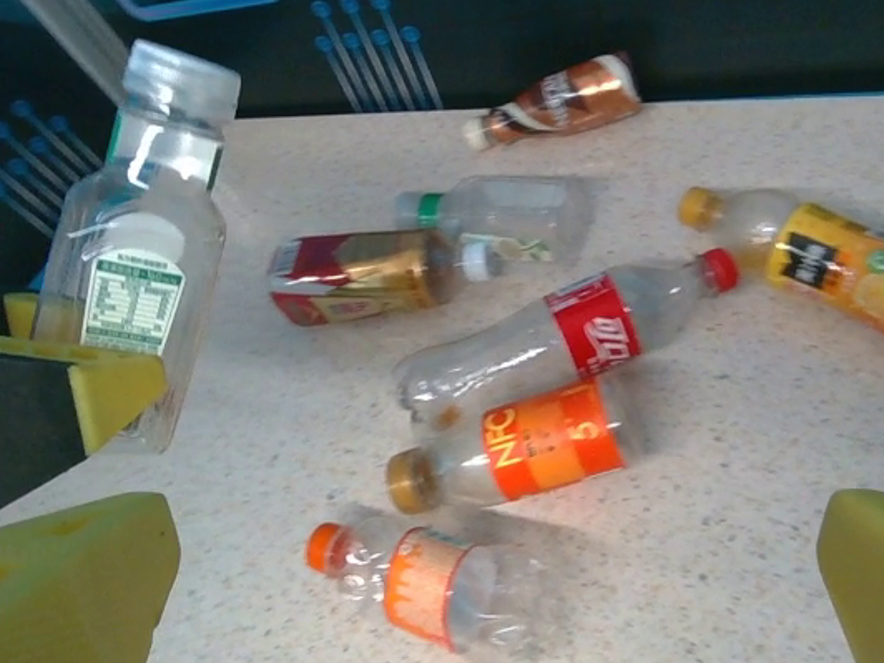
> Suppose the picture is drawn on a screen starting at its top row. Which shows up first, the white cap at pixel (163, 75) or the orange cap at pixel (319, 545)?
the white cap
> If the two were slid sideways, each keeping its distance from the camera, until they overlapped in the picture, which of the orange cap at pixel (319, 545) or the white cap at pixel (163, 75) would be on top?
the white cap
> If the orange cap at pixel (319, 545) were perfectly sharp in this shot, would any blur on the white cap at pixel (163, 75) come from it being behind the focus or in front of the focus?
in front of the focus
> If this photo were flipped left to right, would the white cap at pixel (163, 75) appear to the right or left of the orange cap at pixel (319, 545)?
right
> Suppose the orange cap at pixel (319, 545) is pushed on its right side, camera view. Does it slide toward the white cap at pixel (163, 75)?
yes
